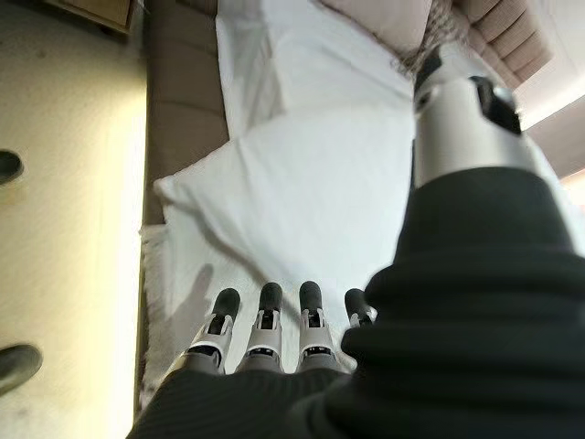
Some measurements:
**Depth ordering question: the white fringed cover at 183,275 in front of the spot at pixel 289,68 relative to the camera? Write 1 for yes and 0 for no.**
1

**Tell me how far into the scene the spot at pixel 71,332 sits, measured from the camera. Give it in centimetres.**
50.6

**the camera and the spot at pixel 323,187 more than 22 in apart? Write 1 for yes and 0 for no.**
0

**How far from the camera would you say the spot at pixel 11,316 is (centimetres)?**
47.2

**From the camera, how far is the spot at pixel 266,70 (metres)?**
0.605

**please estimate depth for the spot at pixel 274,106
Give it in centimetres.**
56.5

